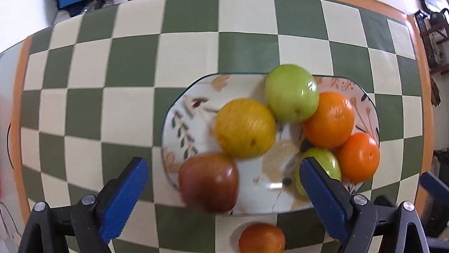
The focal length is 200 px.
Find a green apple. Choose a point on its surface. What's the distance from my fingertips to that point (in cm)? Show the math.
Where the fingertips would meet: pixel (222, 153), depth ≈ 13.1 cm
Green apple: pixel (291, 93), depth ≈ 16.8 cm
Forward = object depth - fingertip depth = 16.8 - 13.1 = 3.7 cm
Right of the fingertips ≈ 6.2 cm
Down from the fingertips ≈ -4.3 cm
Straight-line distance = √(forward² + right² + down²) = √(3.7² + 6.2² + (-4.3)²) = 8.4 cm
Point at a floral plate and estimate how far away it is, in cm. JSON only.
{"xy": [189, 105], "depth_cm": 21.9}
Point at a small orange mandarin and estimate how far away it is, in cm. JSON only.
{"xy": [261, 241], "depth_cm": 17.4}
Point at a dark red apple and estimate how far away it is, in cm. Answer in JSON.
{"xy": [209, 182], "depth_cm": 16.0}
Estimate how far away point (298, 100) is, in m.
0.17
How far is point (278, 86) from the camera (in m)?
0.17
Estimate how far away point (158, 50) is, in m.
0.25
